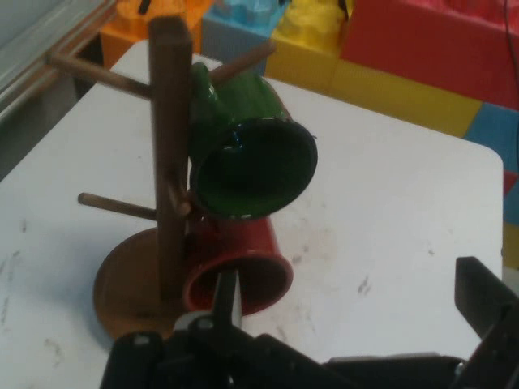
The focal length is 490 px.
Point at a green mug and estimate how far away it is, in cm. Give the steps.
Position in the image: (253, 157)
Opposite edges: (249, 218), (256, 75)
Span in the image = sqrt((256 - 249)^2 + (218 - 75)^2) = 143 px
Actual span: about 10.6 cm
Distance = focal length * actual span / span in the image = 490 * 10.6 / 143 = 36.3 cm
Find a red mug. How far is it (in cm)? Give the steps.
Position in the image: (219, 245)
Opposite edges: (187, 262), (291, 267)
Span in the image = sqrt((291 - 187)^2 + (267 - 262)^2) = 104 px
Actual span: about 9.4 cm
Distance = focal length * actual span / span in the image = 490 * 9.4 / 104 = 44.3 cm
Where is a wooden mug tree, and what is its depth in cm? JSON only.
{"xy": [139, 279], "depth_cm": 52.3}
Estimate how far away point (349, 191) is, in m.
0.672
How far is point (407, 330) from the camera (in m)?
0.550
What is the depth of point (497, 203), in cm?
69.2
